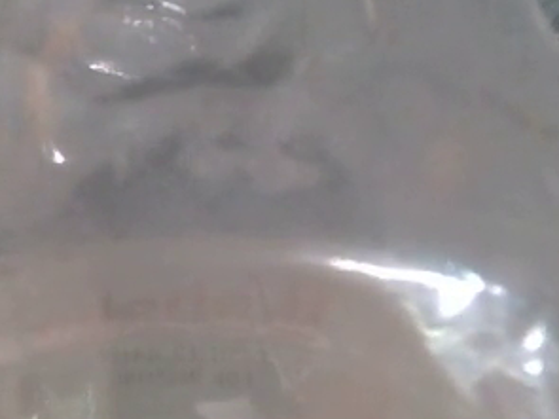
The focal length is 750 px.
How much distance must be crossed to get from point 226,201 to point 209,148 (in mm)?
15

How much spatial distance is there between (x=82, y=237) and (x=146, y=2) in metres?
0.066

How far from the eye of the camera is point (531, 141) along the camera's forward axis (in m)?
0.218

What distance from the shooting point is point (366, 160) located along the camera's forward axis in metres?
0.208

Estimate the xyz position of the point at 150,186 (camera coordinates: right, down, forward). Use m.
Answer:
(-0.034, -0.006, 0.196)

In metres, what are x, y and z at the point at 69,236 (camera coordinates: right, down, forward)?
(-0.056, 0.007, 0.192)

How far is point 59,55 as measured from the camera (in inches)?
7.70

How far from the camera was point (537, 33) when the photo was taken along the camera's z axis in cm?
22.0

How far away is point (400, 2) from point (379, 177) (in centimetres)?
4.8

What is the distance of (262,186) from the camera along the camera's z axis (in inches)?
7.97

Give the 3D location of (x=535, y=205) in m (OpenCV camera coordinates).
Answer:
(0.069, -0.001, 0.217)

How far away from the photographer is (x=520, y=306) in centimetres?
21.4

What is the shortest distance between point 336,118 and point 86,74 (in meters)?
0.069

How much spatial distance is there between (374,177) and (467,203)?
2.7 cm

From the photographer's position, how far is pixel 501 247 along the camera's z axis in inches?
8.42

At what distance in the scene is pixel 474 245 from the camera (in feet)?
0.698

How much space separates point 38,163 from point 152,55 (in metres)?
0.042

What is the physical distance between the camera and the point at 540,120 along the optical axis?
219 millimetres
